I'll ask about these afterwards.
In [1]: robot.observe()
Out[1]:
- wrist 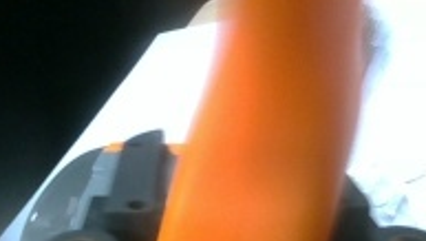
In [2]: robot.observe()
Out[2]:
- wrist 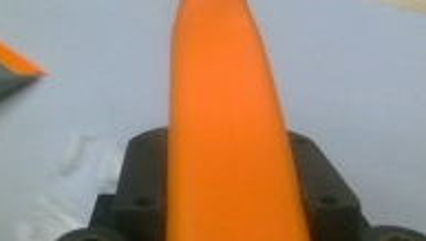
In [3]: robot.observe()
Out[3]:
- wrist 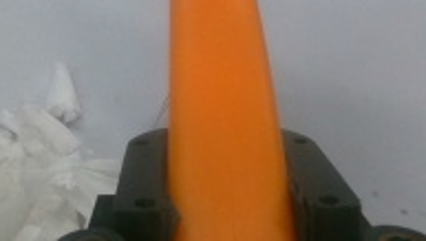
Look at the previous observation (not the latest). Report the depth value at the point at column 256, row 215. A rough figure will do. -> About 75 millimeters.
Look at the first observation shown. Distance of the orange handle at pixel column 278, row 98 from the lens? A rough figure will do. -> About 78 millimeters.
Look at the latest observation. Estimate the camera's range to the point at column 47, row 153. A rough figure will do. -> About 170 millimeters.
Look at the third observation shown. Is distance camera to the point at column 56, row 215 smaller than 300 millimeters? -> Yes.
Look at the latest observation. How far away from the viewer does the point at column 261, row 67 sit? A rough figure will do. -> About 123 millimeters.
